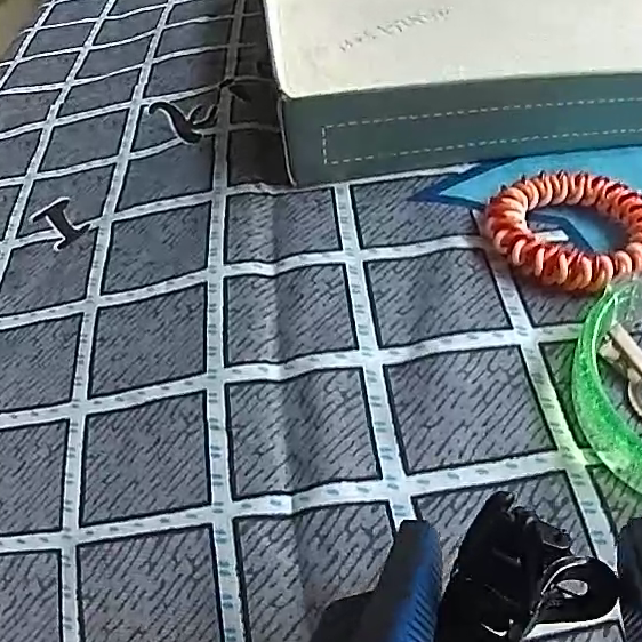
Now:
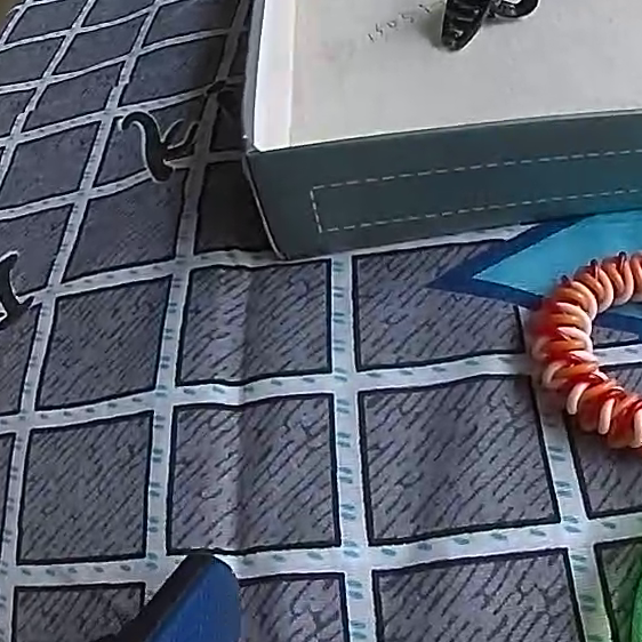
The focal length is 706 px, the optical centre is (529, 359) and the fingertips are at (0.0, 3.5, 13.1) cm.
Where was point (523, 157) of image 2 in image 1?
[473, 108]
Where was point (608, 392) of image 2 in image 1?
[540, 244]
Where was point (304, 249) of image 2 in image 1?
[313, 179]
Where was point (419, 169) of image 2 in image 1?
[400, 114]
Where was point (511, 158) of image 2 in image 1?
[465, 108]
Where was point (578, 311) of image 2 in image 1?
[515, 202]
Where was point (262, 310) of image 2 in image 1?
[285, 217]
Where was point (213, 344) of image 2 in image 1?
[250, 239]
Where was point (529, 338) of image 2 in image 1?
[481, 225]
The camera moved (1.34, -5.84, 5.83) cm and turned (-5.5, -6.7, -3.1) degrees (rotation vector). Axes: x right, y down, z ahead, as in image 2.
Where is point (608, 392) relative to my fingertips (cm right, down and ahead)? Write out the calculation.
Match in image 1: (540, 244)
Lens distortion: small
Without the rotation = (540, 244) rotated by (5.5, 6.7, 3.1) degrees = (633, 175)
Parallax in y = 175 - 392 = -217 px
Pixels from centre = 175 - 359 = -184 px
Depth = (focal length * move down - pixels from centre * move ahead) / parallax = (706 * (-5.84) - (-184) * 5.83) / (-217) = (-4123.04 - (-1072.72)) / (-217) = -3050.32 / (-217) = 14.1 cm
Right of the camera = (x - centre x) * depth / focal length = (608 - 529) * 14.1 / 706 = 1.6 cm
Down from the camera = (y - centre y) * depth / focal length = (392 - 359) * 14.1 / 706 = 0.7 cm
From the fingertips = (right, down, depth) - fingertips = (1.6, 0.7, 14.1) - (0.0, 3.5, 13.1) = (1.6, -2.8, 1.0) cm
Would the fingertips close on that exact spot? no
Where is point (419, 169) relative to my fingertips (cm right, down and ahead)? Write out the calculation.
Match in image 1: (400, 114)
Lens distortion: too large to triangulate
Depth by eye: about 15.2 cm
Right of the camera = (x - centre x) * depth / focal length = (419 - 529) * 15.2 / 706 = -2.4 cm
Down from the camera = (y - centre y) * depth / focal length = (169 - 359) * 15.2 / 706 = -4.1 cm
From the fingertips = (right, down, depth) - fingertips = (-2.4, -4.1, 15.2) - (0.0, 3.5, 13.1) = (-2.4, -7.6, 2.1) cm
Would the fingertips close on that exact spot? no
